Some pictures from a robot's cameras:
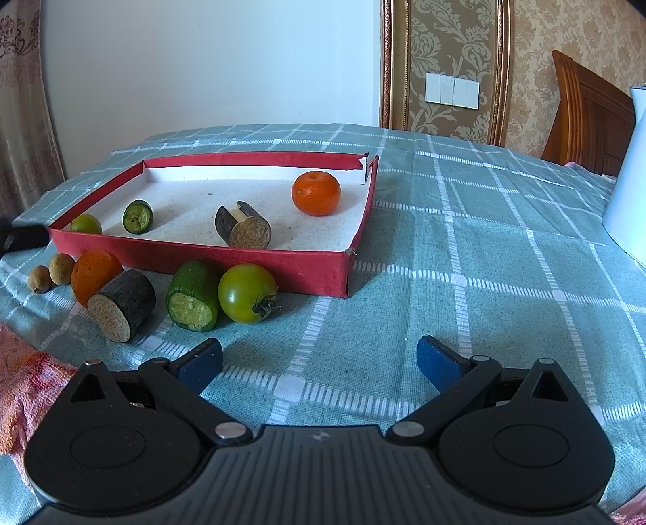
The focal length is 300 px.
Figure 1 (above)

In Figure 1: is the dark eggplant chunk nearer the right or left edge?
left
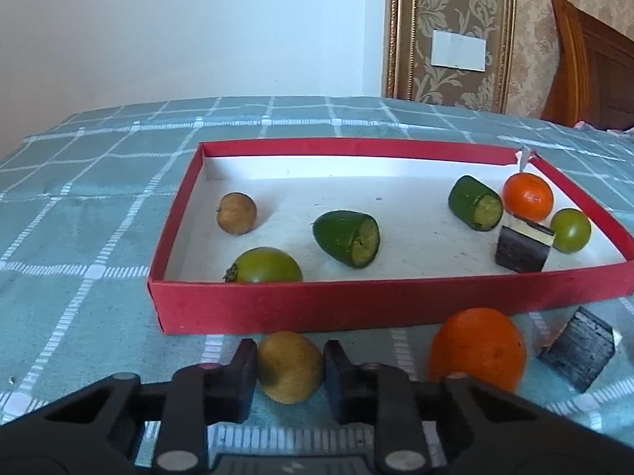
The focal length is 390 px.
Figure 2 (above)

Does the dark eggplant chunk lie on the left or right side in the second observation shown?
right
